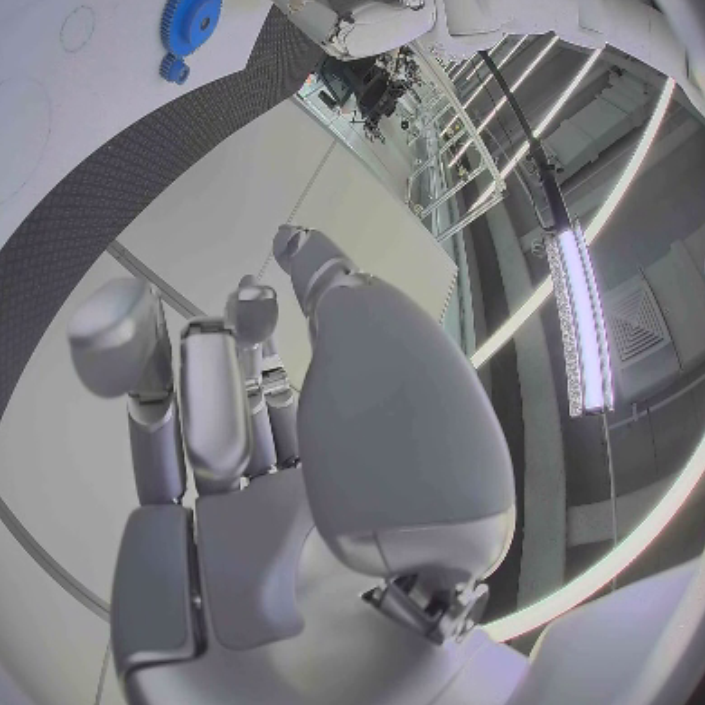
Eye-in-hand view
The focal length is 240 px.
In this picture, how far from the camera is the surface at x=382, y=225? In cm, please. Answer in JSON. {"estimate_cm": 111.7}
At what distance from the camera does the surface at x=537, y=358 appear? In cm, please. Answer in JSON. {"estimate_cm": 190.4}
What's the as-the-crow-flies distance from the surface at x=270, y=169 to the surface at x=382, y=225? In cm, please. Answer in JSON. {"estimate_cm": 57.1}
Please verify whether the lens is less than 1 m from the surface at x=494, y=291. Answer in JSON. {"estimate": false}
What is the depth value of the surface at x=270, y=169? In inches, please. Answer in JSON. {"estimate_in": 34.3}
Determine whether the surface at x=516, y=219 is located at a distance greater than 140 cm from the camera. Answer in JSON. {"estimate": true}
